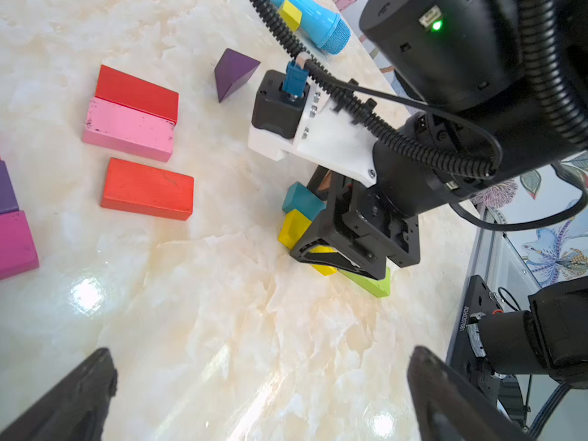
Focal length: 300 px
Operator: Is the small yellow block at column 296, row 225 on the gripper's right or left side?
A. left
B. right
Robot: B
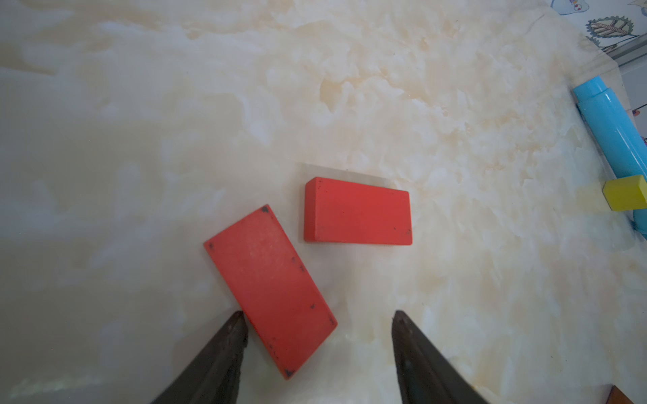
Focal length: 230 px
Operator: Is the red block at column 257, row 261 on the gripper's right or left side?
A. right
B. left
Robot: B
